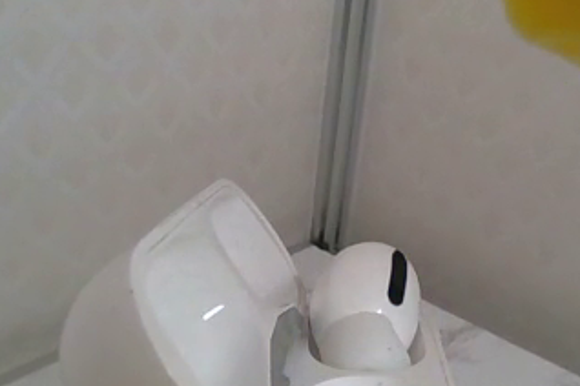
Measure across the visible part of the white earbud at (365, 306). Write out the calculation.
Actual size ~ 1.4 cm
Edge pixels: (310, 306), (418, 306)
Apparent size = 418 - 310 = 108 px
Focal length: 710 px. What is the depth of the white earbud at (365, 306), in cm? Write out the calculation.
Depth = focal length * actual size / apparent size = 710 * 1.4 / 108 = 9.2 cm
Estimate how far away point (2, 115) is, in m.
0.53
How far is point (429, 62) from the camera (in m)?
0.78
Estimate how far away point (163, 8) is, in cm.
60.3
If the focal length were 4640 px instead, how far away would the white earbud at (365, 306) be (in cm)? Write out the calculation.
Depth = focal length * actual size / apparent size = 4640 * 1.4 / 108 = 60.1 cm
